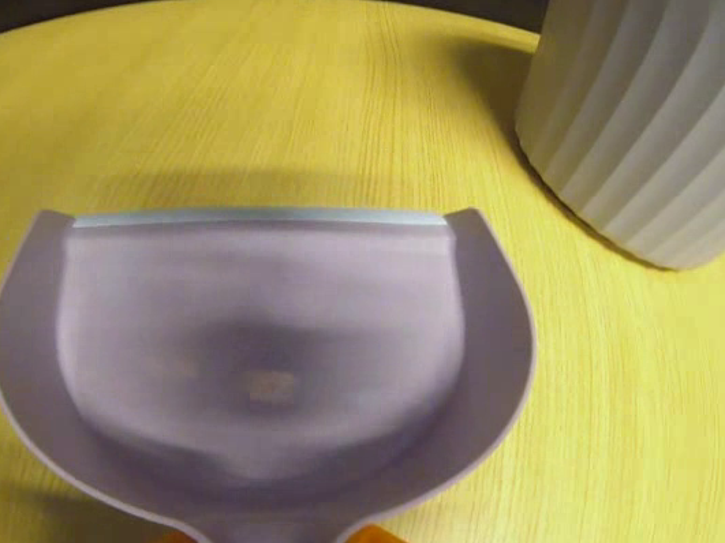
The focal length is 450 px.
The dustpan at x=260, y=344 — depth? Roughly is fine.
Close to 0.16 meters.

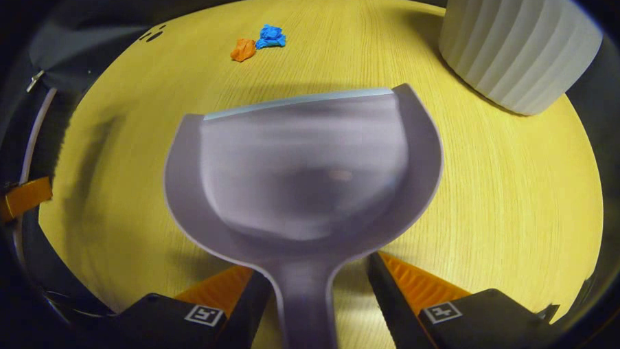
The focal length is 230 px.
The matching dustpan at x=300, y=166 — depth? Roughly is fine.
Close to 0.17 meters.

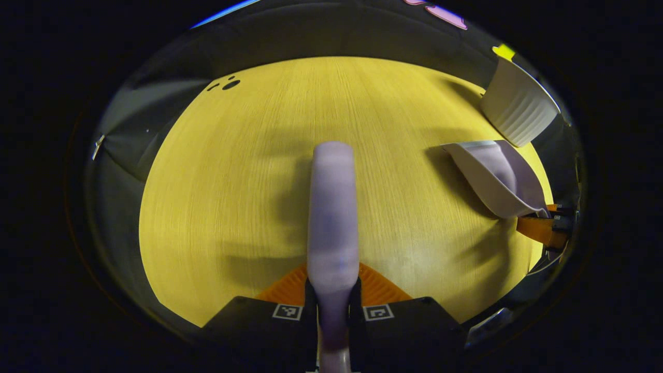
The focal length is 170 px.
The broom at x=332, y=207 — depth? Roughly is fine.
Close to 0.12 meters.

